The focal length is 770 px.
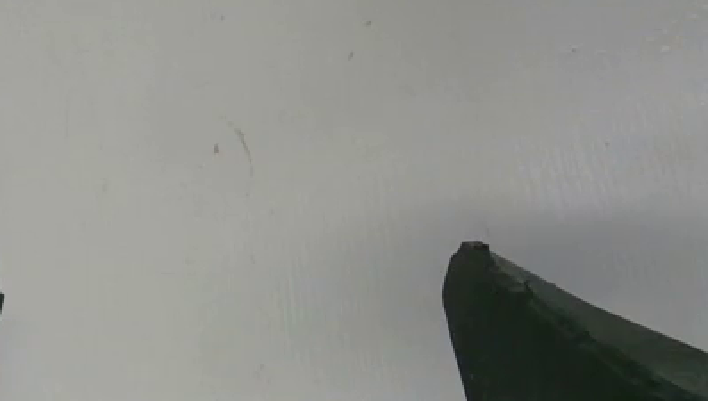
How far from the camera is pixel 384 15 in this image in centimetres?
36.4

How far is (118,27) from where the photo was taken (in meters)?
0.423

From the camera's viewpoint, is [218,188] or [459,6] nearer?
[459,6]

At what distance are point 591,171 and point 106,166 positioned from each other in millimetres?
254

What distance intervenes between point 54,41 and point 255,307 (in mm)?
208

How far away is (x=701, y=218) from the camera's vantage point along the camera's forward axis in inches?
12.37

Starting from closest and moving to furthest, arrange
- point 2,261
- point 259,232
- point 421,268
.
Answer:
point 421,268
point 259,232
point 2,261

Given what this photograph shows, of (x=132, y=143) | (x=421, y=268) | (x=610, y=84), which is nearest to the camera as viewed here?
(x=610, y=84)

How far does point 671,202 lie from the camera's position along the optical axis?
31.8 centimetres

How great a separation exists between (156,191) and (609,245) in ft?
0.740

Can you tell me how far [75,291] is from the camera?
0.429 m

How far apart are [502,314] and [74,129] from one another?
365 mm

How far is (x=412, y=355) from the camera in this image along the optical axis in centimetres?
35.4

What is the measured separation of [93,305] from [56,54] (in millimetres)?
154

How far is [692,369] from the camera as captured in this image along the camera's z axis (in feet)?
0.303

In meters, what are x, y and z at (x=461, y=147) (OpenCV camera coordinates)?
(0.044, -0.025, 0.349)

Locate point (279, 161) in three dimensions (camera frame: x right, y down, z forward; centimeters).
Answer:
(-3.9, -2.1, 38.2)

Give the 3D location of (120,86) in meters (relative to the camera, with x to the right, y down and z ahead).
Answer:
(-0.135, -0.066, 0.420)

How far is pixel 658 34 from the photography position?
322mm

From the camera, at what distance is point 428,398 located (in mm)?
351

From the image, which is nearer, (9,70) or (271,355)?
(271,355)

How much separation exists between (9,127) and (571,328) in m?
0.429

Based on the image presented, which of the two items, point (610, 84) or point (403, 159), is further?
point (403, 159)
